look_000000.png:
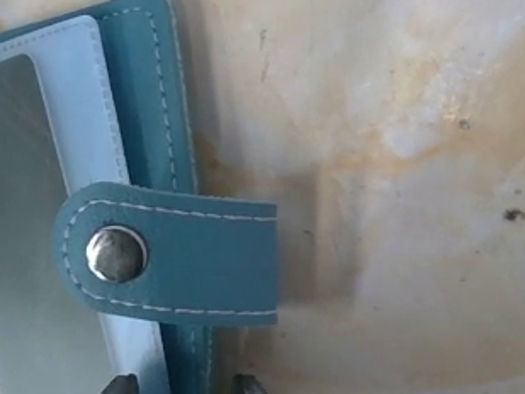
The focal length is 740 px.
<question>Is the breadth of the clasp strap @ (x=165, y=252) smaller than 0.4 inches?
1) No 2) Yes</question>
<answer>1)</answer>
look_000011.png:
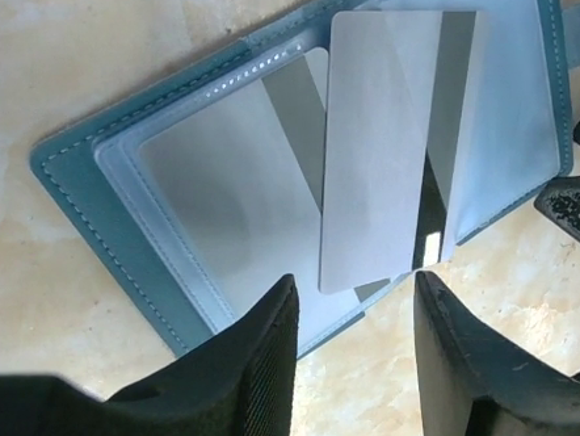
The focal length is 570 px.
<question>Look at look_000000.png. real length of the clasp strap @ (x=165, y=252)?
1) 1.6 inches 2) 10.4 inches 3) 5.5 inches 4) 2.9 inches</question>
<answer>1)</answer>
